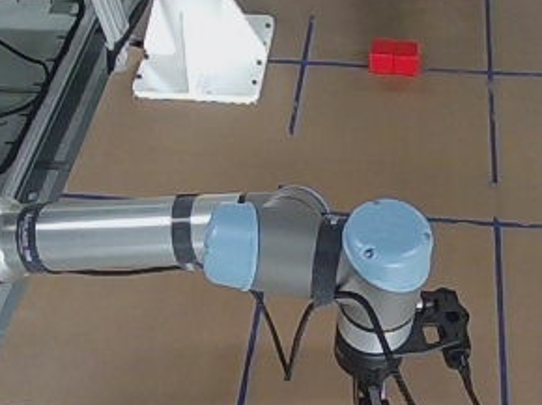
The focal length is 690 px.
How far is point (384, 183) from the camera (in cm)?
129.5
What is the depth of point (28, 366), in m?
1.079
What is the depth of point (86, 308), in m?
1.140
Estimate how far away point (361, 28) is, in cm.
155.5
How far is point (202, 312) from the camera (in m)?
1.134
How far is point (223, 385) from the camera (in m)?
1.062
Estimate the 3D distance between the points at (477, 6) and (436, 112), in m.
0.360
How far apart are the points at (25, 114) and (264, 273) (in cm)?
219.1
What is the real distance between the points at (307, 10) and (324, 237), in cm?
113.7
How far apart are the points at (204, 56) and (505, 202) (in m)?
0.677
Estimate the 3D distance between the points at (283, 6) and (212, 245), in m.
1.144
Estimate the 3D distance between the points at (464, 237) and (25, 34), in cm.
219.6
